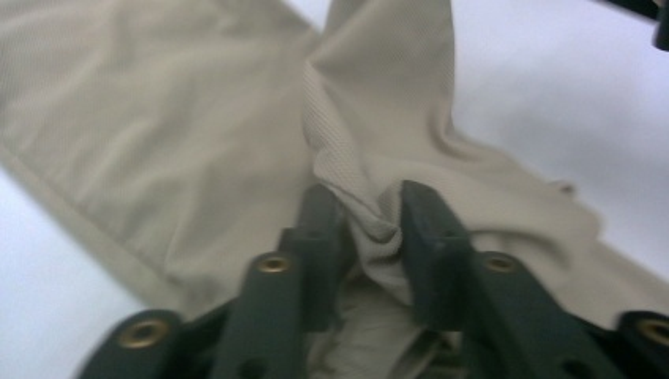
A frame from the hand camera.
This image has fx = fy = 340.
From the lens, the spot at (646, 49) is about 11.7 in away.
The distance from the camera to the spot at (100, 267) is 5.3 in.
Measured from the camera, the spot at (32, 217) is 5.7 in away.
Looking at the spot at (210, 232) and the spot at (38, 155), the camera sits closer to the spot at (210, 232).
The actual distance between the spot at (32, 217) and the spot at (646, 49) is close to 17.7 in.
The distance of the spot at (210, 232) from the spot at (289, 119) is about 3.3 in.
